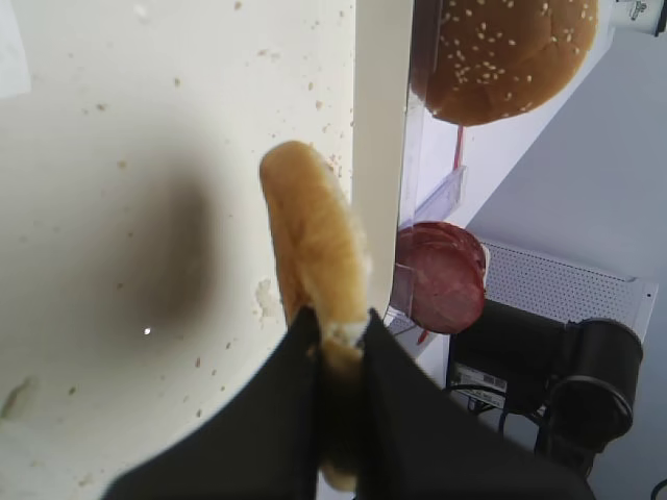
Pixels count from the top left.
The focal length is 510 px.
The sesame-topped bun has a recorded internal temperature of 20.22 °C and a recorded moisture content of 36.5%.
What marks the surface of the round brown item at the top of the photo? It is dotted with small, pale seeds.
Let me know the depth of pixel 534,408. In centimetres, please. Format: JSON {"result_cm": 46.8}
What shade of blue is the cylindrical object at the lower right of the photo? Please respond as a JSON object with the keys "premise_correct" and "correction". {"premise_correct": false, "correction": "The cylindrical object at the lower right is black, not blue."}
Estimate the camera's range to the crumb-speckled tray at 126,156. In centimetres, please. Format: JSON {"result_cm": 13.9}
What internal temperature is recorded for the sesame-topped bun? The recorded internal temperature of the sesame-topped bun is 20.22 °C.
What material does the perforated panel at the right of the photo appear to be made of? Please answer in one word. Metal
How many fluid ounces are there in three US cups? There are 24 US fluid ounces in three US cups.
